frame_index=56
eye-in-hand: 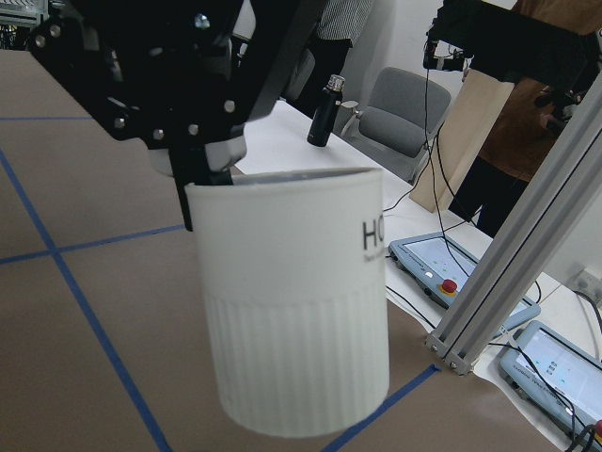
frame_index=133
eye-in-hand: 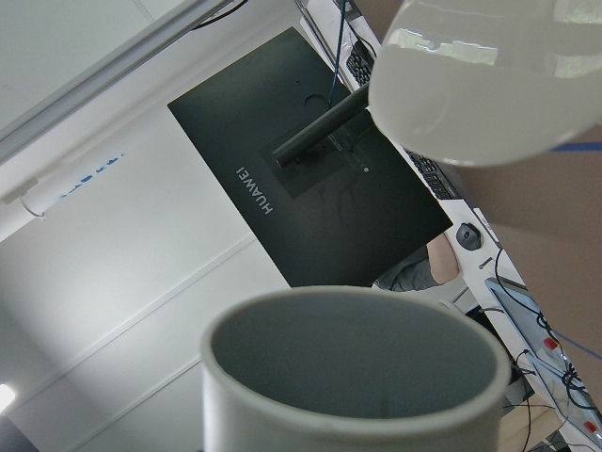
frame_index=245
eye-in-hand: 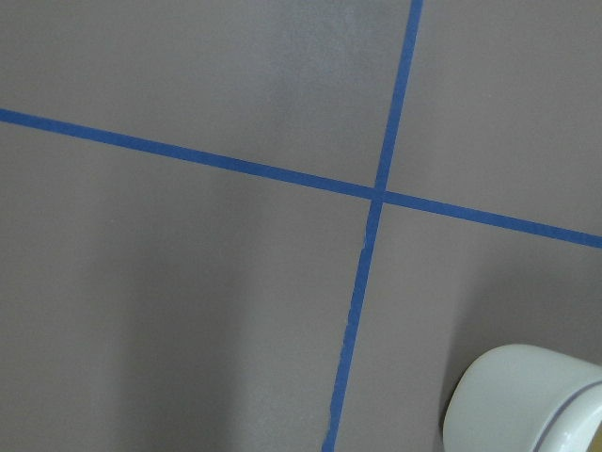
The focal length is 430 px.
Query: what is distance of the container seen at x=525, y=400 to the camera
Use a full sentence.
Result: The container seen at x=525, y=400 lies at roughly 0.265 metres from the camera.
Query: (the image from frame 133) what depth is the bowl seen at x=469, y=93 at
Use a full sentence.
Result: The image puts the bowl seen at x=469, y=93 at a depth of 0.119 metres.
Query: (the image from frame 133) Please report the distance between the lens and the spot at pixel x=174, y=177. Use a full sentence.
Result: The range from the camera to the spot at pixel x=174, y=177 is 2.488 metres.
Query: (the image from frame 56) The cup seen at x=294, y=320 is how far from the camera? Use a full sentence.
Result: The cup seen at x=294, y=320 has a depth from the camera of 0.164 metres.
